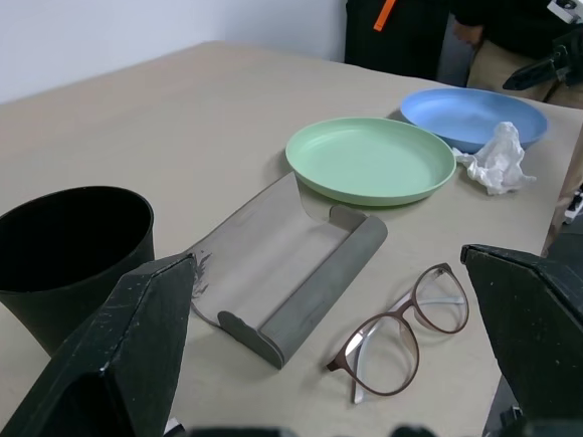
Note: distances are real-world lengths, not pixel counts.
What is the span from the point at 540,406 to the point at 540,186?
0.421 m

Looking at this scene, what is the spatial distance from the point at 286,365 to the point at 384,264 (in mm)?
121

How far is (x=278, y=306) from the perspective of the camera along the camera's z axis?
0.289 meters

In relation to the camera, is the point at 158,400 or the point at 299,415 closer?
the point at 158,400

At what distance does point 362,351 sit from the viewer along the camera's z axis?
0.835ft

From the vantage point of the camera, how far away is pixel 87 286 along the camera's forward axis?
0.165 meters

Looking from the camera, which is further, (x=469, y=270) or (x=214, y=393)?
(x=214, y=393)

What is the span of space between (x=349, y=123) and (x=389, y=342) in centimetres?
32.2

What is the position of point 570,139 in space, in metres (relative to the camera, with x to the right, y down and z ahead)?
(0.366, -0.105, 0.517)

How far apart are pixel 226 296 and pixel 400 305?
0.420ft

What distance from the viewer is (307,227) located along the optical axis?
14.21 inches

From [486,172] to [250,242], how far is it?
26.6 centimetres

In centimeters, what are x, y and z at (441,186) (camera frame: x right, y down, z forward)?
(16.0, -3.4, 42.4)

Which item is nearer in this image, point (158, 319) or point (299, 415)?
point (158, 319)

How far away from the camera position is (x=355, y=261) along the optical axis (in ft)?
1.010

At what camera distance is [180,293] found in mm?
91

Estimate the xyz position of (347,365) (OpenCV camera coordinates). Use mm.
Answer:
(34, 90, 241)

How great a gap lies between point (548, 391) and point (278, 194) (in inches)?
11.55

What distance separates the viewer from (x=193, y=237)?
1.146 feet

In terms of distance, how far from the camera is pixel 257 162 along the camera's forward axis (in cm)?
45.1

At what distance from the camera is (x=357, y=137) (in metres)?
0.498

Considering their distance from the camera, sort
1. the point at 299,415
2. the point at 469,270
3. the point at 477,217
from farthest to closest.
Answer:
the point at 477,217
the point at 299,415
the point at 469,270

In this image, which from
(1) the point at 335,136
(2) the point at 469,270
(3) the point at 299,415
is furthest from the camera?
(1) the point at 335,136
